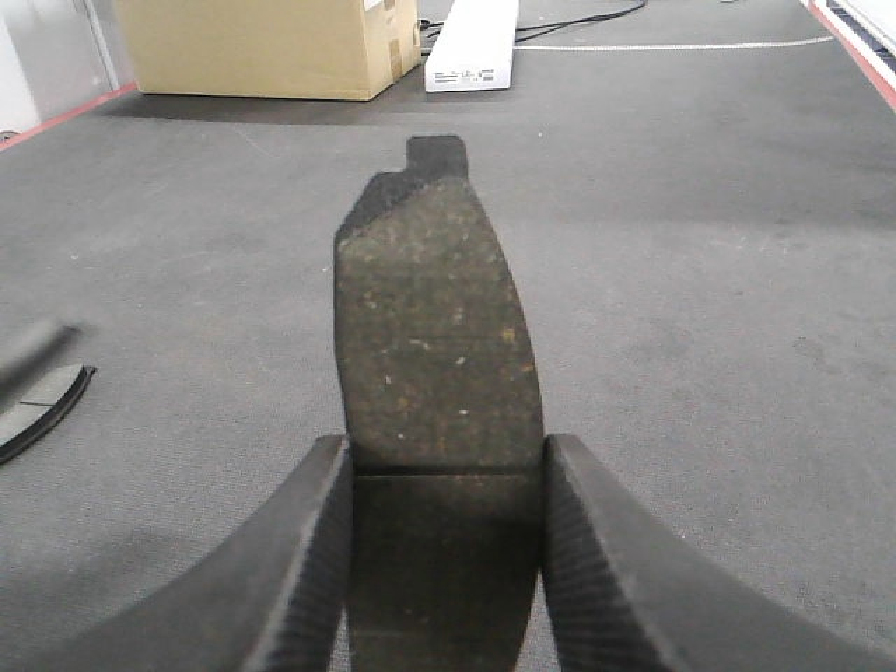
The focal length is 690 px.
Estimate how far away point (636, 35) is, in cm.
139.3
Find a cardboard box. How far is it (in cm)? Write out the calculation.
Position in the image: (338, 49)
Edges: (129, 50), (419, 50)
Size in the image = 419 - 129 = 290 px
Real size ≈ 50.8 cm
Depth = focal length × real size / size in the image = 690 × 50.8 / 290 = 120.9 cm
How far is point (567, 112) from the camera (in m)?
1.026
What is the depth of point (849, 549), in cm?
37.4
